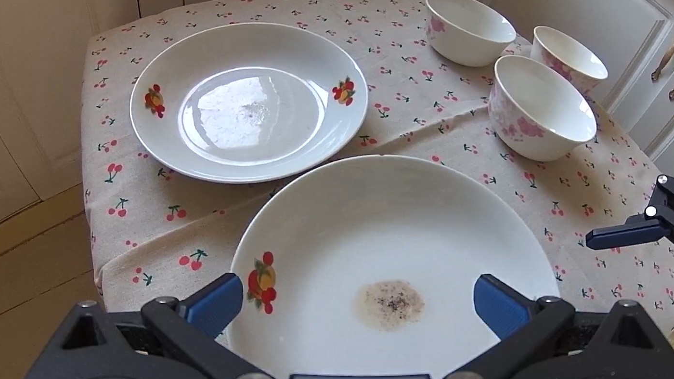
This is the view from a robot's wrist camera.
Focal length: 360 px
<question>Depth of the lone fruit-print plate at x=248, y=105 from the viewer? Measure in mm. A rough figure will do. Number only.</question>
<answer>275</answer>
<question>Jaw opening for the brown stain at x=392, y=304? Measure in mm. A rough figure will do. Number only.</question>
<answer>29</answer>
